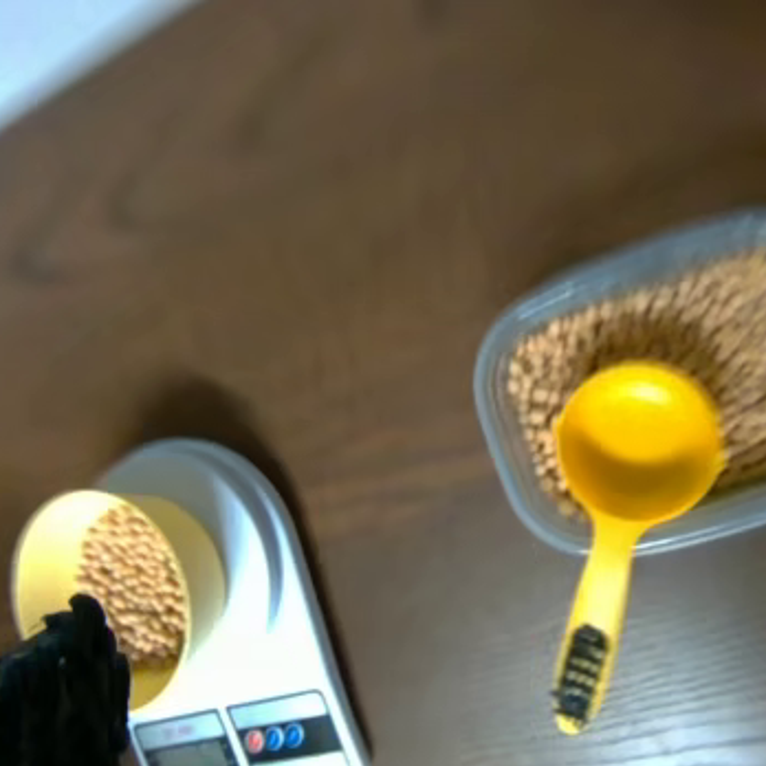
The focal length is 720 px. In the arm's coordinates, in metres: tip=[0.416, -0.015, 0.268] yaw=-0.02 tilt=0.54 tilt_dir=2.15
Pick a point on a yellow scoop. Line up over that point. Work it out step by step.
Yellow scoop: at (639, 421)
Going straight down, the gripper lands at: (622, 482)
Gap right in the picture ≈ 0.006 m
Gap up in the picture ≈ 0.026 m
Picture right, in the arm's axes = (cos(yaw), sin(yaw)) = (cos(-0.02), sin(-0.02)) = (1.000, -0.020)
Picture up, in the arm's axes = (-sin(yaw), cos(yaw)) = (0.020, 1.000)
Move = gap right · picture right + gap up · picture up = 0.006 · (1.000, -0.020) + 0.026 · (0.020, 1.000) = (0.007, 0.026) m
New position = tip + move = (0.416, -0.015) + (0.007, 0.026) = (0.423, 0.011) m
Length of the move = √(0.007² + 0.026²) = 0.027 m
Lined up before moving (within 0.02 m)? 0.027 ≥ 0.02, so no
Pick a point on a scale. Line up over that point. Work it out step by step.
Scale: at (247, 729)
Going straight down, the gripper lands at: (622, 482)
Gap right in the picture ≈ -0.221 m
Gap up in the picture ≈ -0.160 m
Picture right, in the arm's axes = (cos(yaw), sin(yaw)) = (cos(-0.02), sin(-0.02)) = (1.000, -0.020)
Picture up, in the arm's axes = (-sin(yaw), cos(yaw)) = (0.020, 1.000)
Move = gap right · picture right + gap up · picture up = -0.221 · (1.000, -0.020) + (-0.160) · (0.020, 1.000) = (-0.224, -0.156) m
New position = tip + move = (0.416, -0.015) + (-0.224, -0.156) = (0.192, -0.171) m
Length of the move = √((-0.224)² + (-0.156)²) = 0.273 m
Lined up before moving (within 0.02 m)? 0.273 ≥ 0.02, so no
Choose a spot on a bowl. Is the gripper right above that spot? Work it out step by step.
Bowl: at (56, 529)
Going straight down, the gripper lands at: (622, 482)
Gap right in the picture ≈ -0.307 m
Gap up in the picture ≈ -0.038 m
Picture right, in the arm's axes = (cos(yaw), sin(yaw)) = (cos(-0.02), sin(-0.02)) = (1.000, -0.020)
Picture up, in the arm's axes = (-sin(yaw), cos(yaw)) = (0.020, 1.000)
Move = gap right · picture right + gap up · picture up = -0.307 · (1.000, -0.020) + (-0.038) · (0.020, 1.000) = (-0.308, -0.032) m
New position = tip + move = (0.416, -0.015) + (-0.308, -0.032) = (0.108, -0.047) m
Length of the move = √((-0.308)² + (-0.032)²) = 0.310 m
Lined up (within 0.02 m)? 0.310 ≥ 0.02, so no
